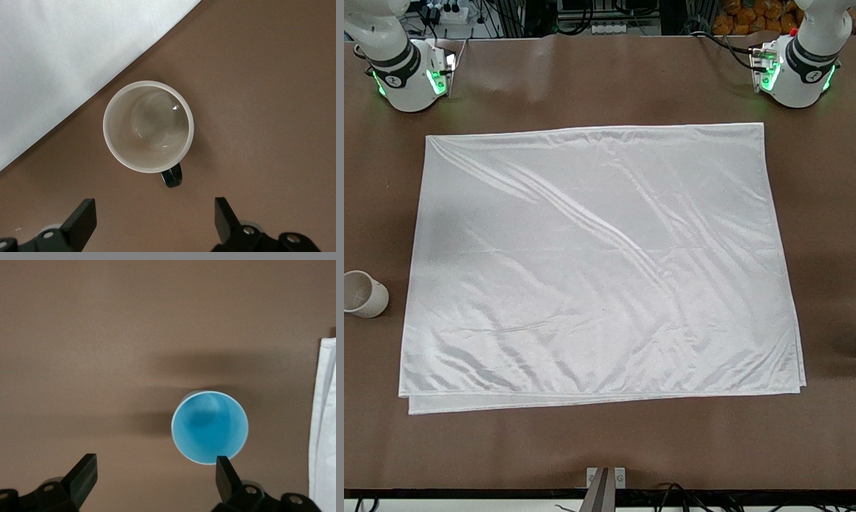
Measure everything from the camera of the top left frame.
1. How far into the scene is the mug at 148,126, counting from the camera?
Around 29.3cm.
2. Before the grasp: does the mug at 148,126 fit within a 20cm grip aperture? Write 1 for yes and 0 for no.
1
